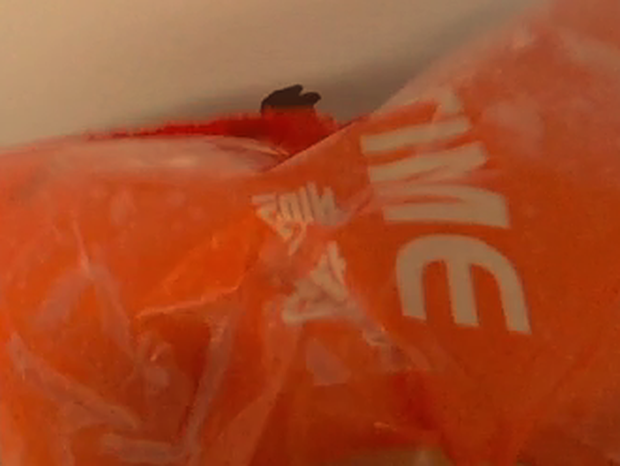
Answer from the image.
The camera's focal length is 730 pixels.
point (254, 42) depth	29 cm.
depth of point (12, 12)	27 cm.
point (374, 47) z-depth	29 cm.
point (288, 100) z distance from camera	30 cm.
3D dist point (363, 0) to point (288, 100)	5 cm.
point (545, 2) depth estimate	28 cm.
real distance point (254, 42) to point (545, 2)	10 cm.
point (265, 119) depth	30 cm.
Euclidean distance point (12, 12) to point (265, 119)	11 cm.
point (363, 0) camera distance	28 cm.
